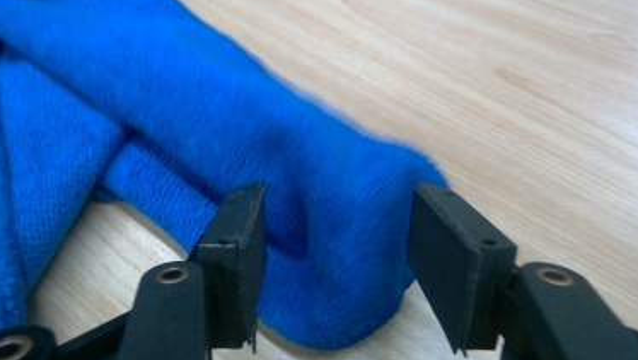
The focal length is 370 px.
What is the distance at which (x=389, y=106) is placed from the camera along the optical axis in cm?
16.6

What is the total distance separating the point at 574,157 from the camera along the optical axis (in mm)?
154

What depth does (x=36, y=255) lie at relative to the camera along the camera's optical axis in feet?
0.32

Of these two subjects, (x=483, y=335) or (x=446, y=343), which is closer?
(x=483, y=335)

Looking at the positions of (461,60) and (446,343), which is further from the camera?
(461,60)

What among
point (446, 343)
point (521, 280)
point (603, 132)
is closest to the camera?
point (521, 280)

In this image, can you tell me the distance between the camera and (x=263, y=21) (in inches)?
7.65

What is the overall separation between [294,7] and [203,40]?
3.12 inches

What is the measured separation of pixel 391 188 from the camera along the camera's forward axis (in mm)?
96

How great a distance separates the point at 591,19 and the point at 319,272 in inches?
8.36

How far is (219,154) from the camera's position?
10.8cm

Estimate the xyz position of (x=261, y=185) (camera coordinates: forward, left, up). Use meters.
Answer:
(0.097, 0.015, -0.001)

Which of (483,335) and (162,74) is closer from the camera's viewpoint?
(483,335)

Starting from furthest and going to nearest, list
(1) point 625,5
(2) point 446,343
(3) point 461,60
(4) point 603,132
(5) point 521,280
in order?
(1) point 625,5 → (3) point 461,60 → (4) point 603,132 → (2) point 446,343 → (5) point 521,280

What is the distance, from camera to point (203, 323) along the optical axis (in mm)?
54

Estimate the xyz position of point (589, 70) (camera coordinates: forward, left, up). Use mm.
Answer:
(183, -130, 53)

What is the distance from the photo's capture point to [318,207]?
96 mm

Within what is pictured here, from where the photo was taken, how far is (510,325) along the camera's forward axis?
0.07 m

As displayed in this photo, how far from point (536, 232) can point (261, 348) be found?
0.342 ft

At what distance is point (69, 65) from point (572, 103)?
20.9 cm

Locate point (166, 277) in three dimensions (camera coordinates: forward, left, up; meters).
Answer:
(0.065, 0.027, -0.017)

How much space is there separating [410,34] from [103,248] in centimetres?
17.0

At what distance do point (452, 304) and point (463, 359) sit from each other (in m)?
0.05
